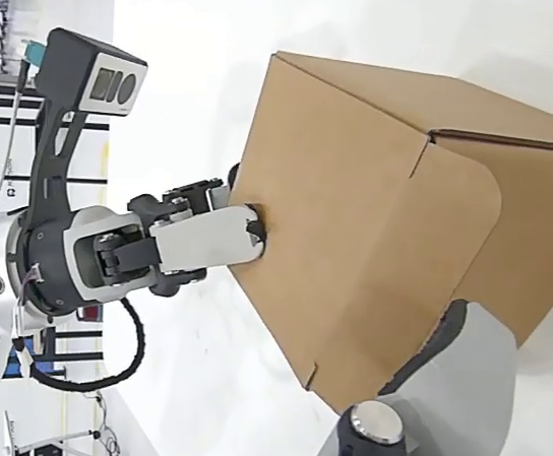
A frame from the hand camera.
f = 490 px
The camera sees the carton seen at x=377, y=231 at a depth of 5 inches.
The camera sees pixel x=423, y=357 at a depth of 4 inches.
The camera sees pixel x=23, y=256 at a depth of 10 inches.
The camera sees pixel x=290, y=85 at a depth of 7 inches.
The camera sees pixel x=249, y=200 at a depth of 8 inches.
The camera sees pixel x=166, y=340 at a depth of 19 inches.
